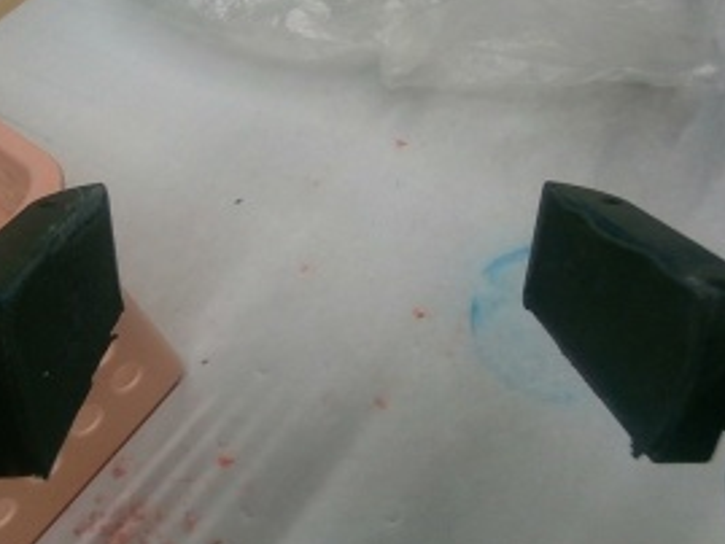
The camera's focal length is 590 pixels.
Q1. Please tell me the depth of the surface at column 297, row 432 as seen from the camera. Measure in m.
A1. Roughly 0.159 m

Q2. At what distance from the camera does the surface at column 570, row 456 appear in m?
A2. Roughly 0.144 m

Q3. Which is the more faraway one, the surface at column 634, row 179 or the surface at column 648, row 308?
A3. The surface at column 634, row 179

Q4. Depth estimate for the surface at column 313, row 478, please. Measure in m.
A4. Roughly 0.151 m

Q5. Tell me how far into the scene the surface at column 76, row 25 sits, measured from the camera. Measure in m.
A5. Roughly 0.327 m

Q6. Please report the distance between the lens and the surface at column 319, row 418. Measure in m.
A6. Roughly 0.161 m

